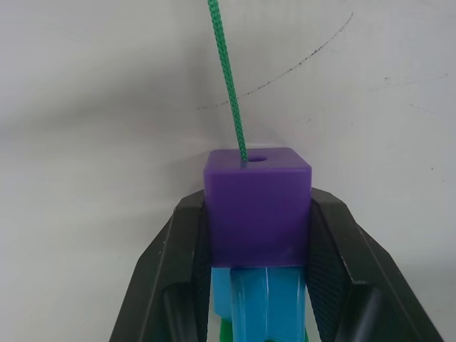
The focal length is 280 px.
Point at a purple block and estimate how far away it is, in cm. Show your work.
Location: (258, 197)
Edge pixels: (208, 209), (309, 206)
Apparent span = sqrt((309 - 208)**2 + (209 - 206)**2) = 101 px
Physical span ~ 2.7 cm
Depth = focal length * physical span / apparent span = 280 * 2.7 / 101 = 7.5 cm
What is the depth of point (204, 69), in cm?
9.0
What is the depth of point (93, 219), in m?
0.11
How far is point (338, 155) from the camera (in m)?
0.10
